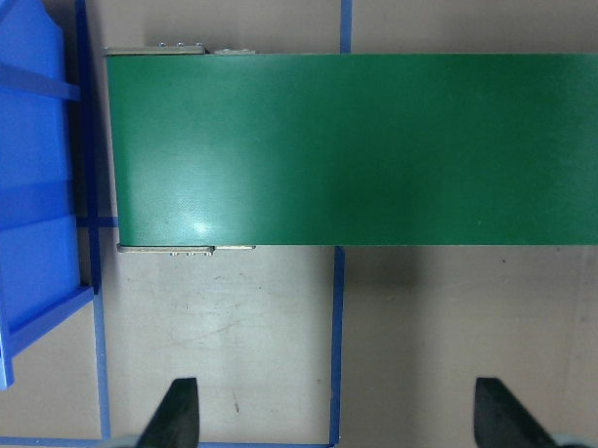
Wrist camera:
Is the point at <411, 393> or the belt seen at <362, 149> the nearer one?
The belt seen at <362, 149>
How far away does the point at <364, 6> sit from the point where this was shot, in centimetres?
40.5 centimeters
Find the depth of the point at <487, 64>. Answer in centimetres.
34.3 centimeters
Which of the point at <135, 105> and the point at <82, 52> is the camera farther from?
The point at <82, 52>
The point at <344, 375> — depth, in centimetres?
46.2 centimeters
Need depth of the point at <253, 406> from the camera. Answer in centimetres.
46.9 centimeters
